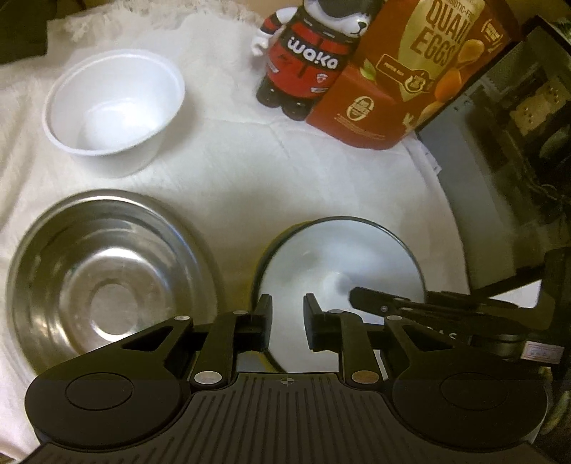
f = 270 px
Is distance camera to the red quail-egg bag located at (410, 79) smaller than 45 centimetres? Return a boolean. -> True
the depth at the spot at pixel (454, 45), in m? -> 0.225 metres or so.
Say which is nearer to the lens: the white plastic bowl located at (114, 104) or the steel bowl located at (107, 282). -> The steel bowl is nearer.
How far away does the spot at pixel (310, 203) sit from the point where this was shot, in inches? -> The spot at pixel (310, 203) sits about 13.1 inches away.
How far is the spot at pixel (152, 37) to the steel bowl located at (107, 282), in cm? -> Roughly 31.8 centimetres.
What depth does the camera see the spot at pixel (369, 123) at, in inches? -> Roughly 14.1 inches.
